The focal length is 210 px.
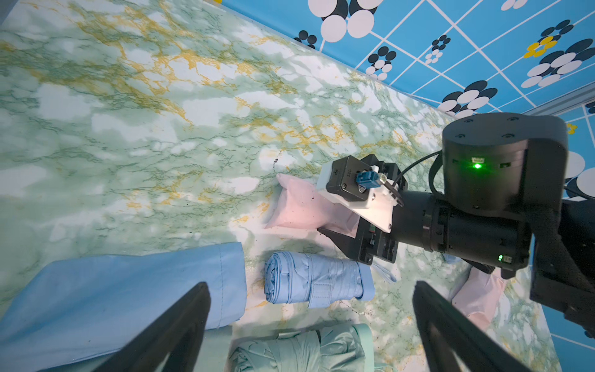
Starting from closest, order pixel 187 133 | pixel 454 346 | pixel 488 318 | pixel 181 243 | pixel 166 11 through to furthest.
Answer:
pixel 454 346 < pixel 181 243 < pixel 187 133 < pixel 166 11 < pixel 488 318

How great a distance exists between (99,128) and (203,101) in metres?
0.121

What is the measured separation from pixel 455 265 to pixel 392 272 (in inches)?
7.76

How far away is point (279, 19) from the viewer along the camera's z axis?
0.431 meters

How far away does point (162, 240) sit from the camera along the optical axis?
238 millimetres

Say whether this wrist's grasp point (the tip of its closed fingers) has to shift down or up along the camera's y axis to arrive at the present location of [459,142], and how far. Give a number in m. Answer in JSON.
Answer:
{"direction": "up", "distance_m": 0.073}

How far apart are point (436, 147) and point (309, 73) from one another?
39.9 centimetres

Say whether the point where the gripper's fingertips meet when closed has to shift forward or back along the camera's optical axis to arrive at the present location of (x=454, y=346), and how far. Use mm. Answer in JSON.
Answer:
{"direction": "back", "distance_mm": 28}

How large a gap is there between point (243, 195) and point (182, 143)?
0.103 meters

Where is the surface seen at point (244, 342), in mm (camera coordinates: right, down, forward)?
(-74, 185, 246)

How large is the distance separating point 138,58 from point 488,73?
79.1 centimetres

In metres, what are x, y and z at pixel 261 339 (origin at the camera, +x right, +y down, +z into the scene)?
(-0.056, 0.188, 0.254)

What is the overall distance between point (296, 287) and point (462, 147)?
0.706 ft

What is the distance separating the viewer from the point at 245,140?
0.321 metres

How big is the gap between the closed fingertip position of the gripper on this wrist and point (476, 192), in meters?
0.152

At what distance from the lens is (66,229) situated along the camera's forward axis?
0.205 meters

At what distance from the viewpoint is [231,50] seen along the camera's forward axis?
14.02 inches

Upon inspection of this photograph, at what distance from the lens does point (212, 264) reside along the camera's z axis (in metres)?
0.223

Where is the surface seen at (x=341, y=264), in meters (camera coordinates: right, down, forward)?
(0.049, 0.120, 0.298)

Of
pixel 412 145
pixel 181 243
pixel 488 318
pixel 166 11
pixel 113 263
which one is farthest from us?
pixel 412 145

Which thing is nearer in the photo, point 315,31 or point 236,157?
point 236,157

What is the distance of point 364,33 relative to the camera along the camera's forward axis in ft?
1.510

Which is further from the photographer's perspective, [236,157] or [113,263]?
[236,157]

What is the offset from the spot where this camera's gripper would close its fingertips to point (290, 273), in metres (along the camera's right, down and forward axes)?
(-0.020, 0.061, 0.155)

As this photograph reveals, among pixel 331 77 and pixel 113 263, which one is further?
pixel 331 77

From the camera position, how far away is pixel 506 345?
0.464 meters

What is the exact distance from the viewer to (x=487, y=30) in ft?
1.516
